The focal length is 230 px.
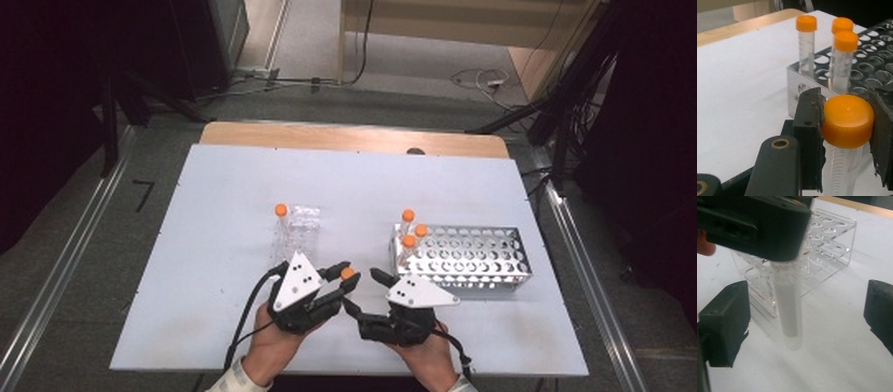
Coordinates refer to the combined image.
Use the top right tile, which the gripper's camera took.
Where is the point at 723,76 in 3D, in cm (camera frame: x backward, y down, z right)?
(-37.9, -3.2, -11.0)

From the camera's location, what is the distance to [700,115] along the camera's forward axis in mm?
311

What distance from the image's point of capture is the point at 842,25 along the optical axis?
22.2 centimetres

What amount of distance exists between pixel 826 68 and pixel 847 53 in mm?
62

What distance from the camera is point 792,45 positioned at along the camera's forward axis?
0.467m

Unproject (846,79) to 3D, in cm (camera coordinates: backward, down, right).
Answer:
(-22.5, -1.8, 5.0)

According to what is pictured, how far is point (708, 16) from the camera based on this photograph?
2405mm

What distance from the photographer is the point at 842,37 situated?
0.654 ft

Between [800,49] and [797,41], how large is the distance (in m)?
0.240

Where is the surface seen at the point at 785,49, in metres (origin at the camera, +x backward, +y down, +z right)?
(-0.455, -0.094, -0.016)

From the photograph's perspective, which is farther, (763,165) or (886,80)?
(886,80)

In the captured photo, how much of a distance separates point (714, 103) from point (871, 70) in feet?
0.689

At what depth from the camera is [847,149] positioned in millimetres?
91

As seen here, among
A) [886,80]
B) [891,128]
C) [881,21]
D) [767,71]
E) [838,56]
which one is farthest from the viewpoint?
[881,21]

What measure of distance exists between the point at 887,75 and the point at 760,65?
228 millimetres

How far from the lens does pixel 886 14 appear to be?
109.5 cm

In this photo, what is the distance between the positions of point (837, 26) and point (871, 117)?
150 millimetres

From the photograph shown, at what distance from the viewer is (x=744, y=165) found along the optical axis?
0.820 ft

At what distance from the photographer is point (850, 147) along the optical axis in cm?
8.9

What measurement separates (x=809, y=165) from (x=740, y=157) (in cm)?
19.7

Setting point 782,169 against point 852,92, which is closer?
point 782,169

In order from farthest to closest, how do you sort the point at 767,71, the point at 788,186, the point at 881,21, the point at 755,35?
the point at 881,21 → the point at 755,35 → the point at 767,71 → the point at 788,186
